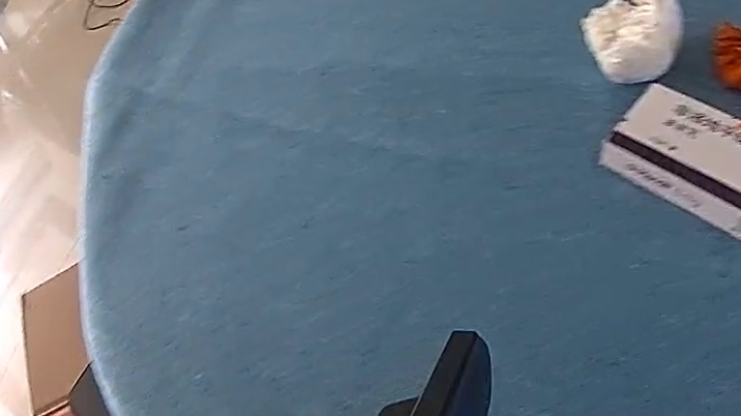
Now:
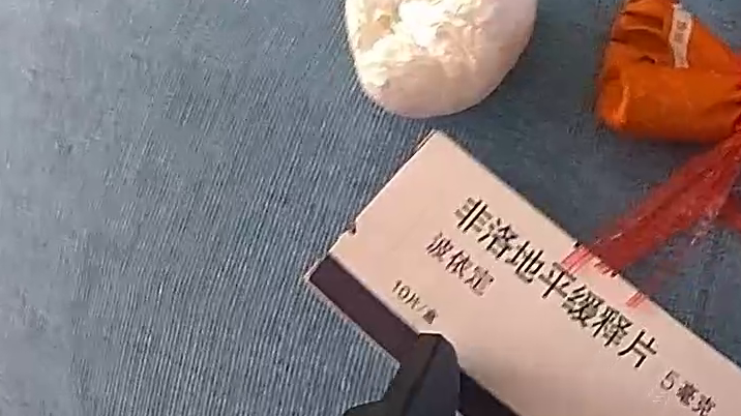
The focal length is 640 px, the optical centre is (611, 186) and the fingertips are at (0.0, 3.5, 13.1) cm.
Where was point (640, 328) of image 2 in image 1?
out of view
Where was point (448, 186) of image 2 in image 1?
[659, 106]
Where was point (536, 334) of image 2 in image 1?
[725, 151]
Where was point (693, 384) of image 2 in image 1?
out of view
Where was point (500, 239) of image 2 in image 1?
[697, 117]
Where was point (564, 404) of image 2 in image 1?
out of view
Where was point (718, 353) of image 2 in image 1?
out of view
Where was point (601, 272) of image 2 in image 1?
out of view
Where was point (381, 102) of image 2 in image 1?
[615, 75]
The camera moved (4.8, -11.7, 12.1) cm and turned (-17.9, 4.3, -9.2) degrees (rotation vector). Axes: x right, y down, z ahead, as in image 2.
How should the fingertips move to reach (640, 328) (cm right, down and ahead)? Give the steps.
Match in image 1: out of view, so can't triangulate
Depth by eye: about 13.6 cm
Right of the camera = (x - centre x) * depth / focal length = (640 - 611) * 13.6 / 640 = 0.6 cm
Down from the camera = (y - centre y) * depth / focal length = (328 - 186) * 13.6 / 640 = 3.0 cm
From the fingertips = (right, down, depth) - fingertips = (0.6, 3.0, 13.6) - (0.0, 3.5, 13.1) = (0.6, -0.5, 0.5) cm
Between the fingers? maybe
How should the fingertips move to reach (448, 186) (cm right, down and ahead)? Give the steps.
Match in image 1: (659, 106)
Lens distortion: small
Without the rotation = (659, 106) rotated by (17.9, -4.3, 9.2) degrees = (643, -105)
Shift in y = -105 - 186 = -291 px
Pixels from centre = -105 - 186 = -291 px
Depth = (focal length * move down - pixels from centre * move ahead) / shift = (640 * (-11.7) - (-291) * 12.1) / (-291) = (-7488 - (-3521.1)) / (-291) = -3966.9 / (-291) = 13.6 cm
Right of the camera = (x - centre x) * depth / focal length = (448 - 611) * 13.6 / 640 = -3.5 cm
Down from the camera = (y - centre y) * depth / focal length = (186 - 186) * 13.6 / 640 = 0.0 cm
From the fingertips = (right, down, depth) - fingertips = (-3.5, 0.0, 13.6) - (0.0, 3.5, 13.1) = (-3.5, -3.5, 0.5) cm
Between the fingers? no
